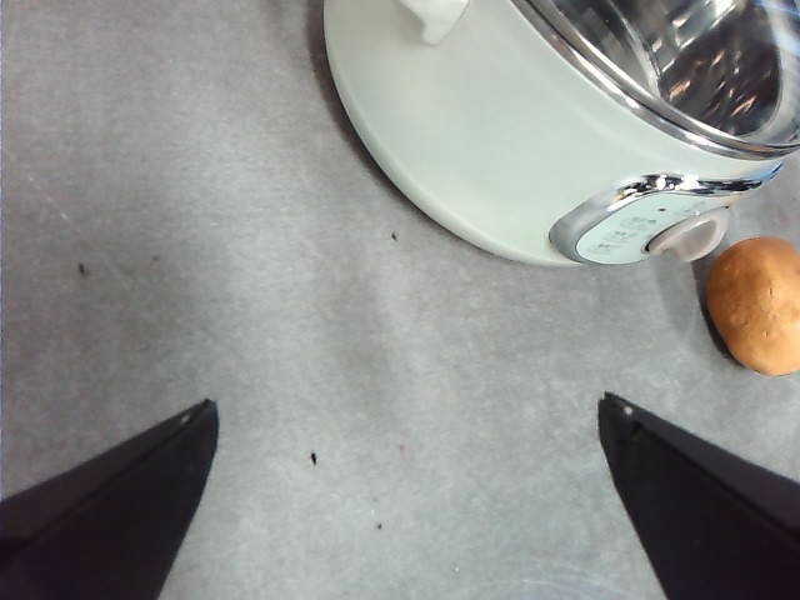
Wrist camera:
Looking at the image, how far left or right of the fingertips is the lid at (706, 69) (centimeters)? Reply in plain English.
To line the gripper up with the lid at (706, 69), it needs to move 17.6 centimeters to the right.
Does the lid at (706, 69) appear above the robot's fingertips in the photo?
Yes.
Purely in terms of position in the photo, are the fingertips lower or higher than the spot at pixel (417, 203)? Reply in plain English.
The fingertips are lower in the photo.
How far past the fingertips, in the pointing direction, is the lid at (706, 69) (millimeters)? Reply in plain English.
Projected onto the approach axis, the distance from the fingertips to the lid at (706, 69) comes to 249 millimeters.
